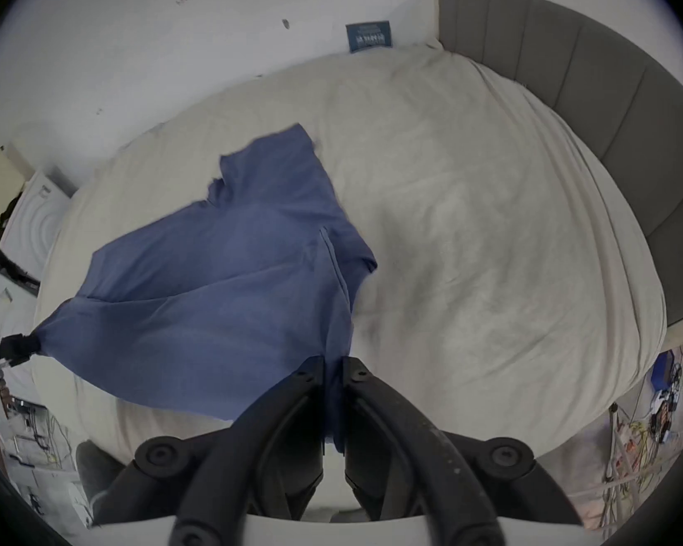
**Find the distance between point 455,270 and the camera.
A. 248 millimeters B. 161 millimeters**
A.

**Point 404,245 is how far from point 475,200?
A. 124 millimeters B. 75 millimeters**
A.

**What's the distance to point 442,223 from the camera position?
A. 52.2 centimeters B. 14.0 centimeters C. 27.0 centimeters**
C.

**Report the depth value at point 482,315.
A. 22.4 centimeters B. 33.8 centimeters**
A.

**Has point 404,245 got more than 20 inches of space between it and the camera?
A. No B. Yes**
A.

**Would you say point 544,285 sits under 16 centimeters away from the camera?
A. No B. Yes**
A.

